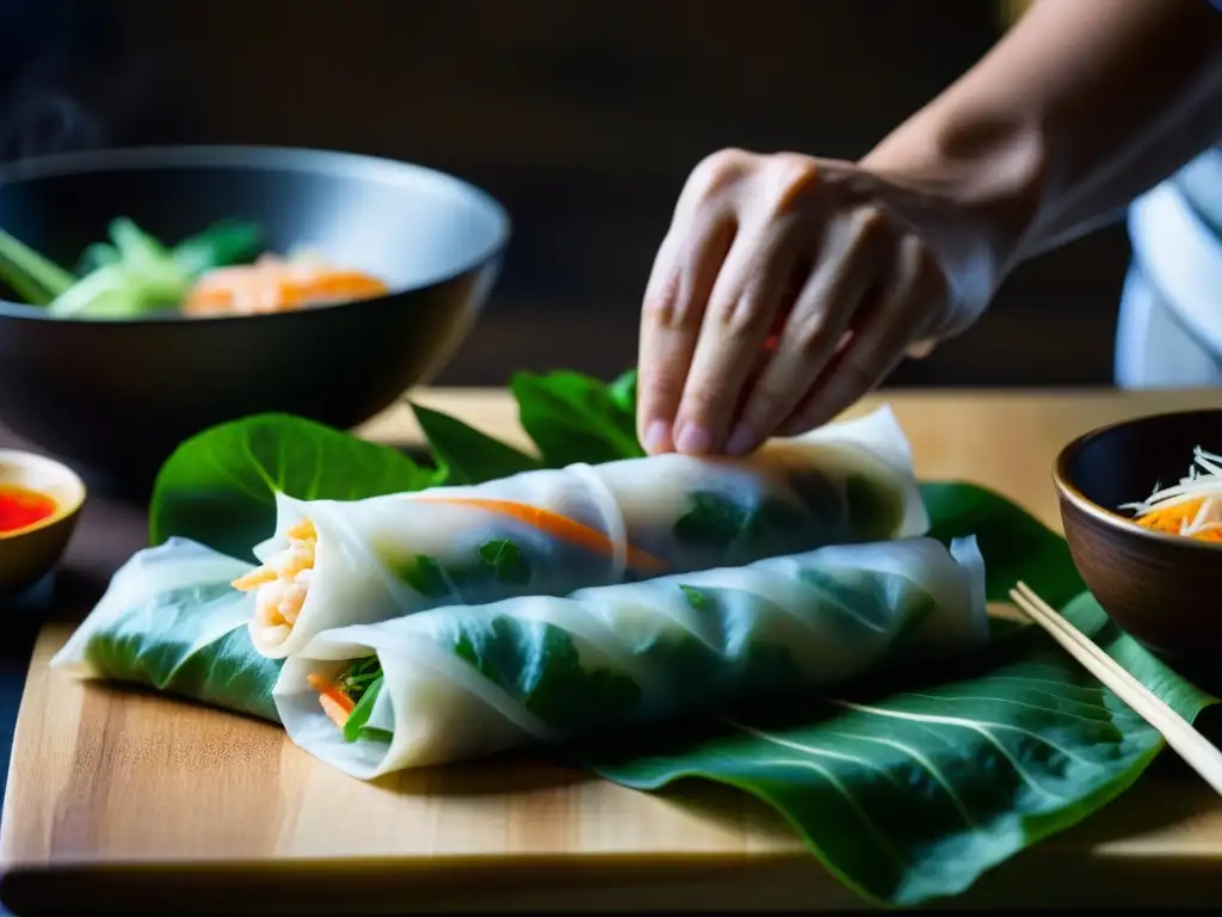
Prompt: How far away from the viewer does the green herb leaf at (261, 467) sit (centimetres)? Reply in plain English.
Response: The green herb leaf at (261, 467) is at a depth of 69.0 cm.

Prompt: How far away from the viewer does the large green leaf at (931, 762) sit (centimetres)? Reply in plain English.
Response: The large green leaf at (931, 762) is at a depth of 56.1 cm.

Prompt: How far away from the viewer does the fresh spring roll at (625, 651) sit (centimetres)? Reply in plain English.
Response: The fresh spring roll at (625, 651) is at a depth of 58.7 cm.

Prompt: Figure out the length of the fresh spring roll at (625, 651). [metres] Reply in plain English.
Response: The estimated length of the fresh spring roll at (625, 651) is 0.176 m.

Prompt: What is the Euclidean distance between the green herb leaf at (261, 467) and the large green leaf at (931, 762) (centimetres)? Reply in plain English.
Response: The green herb leaf at (261, 467) and the large green leaf at (931, 762) sit about 22.8 cm from each other.

